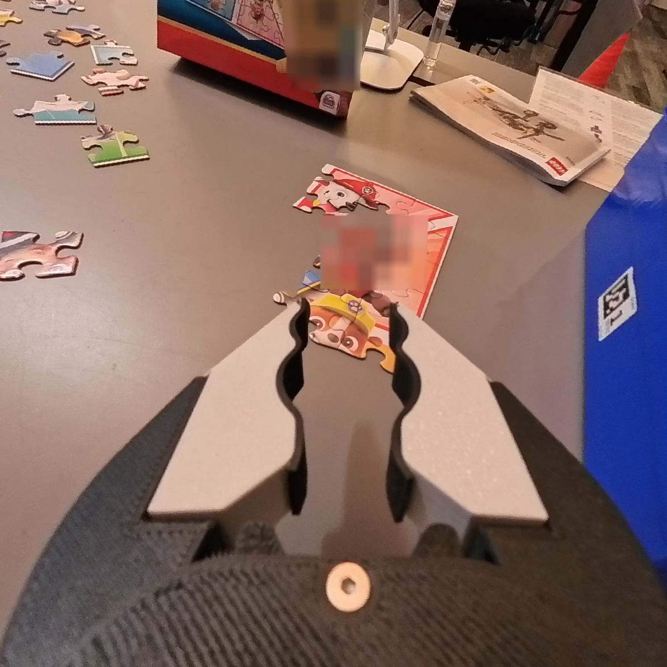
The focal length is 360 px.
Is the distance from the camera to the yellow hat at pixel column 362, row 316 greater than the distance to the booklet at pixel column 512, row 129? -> No
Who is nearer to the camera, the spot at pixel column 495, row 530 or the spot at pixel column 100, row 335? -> The spot at pixel column 495, row 530 is closest.
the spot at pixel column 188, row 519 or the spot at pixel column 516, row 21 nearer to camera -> The spot at pixel column 188, row 519 is closer.
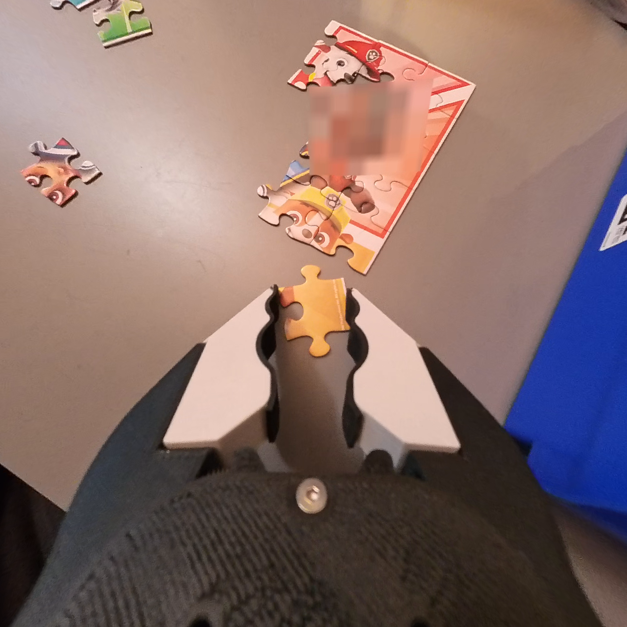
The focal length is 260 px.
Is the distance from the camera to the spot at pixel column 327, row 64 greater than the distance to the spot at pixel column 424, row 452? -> Yes
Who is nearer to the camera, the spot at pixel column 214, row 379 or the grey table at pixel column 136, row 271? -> The spot at pixel column 214, row 379 is closest.
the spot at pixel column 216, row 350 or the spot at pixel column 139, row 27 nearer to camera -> The spot at pixel column 216, row 350 is closer.
